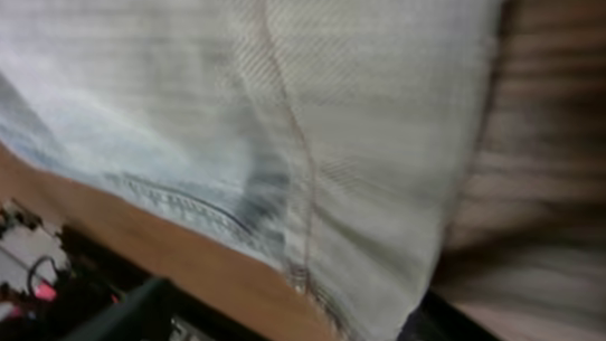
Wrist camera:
lens-to-point [254, 216] distance - 122mm
point [181, 88] distance to camera - 94mm
point [507, 255] z distance from camera - 71mm
camera range to point [384, 231] - 91mm
camera depth of point [264, 46] - 71mm
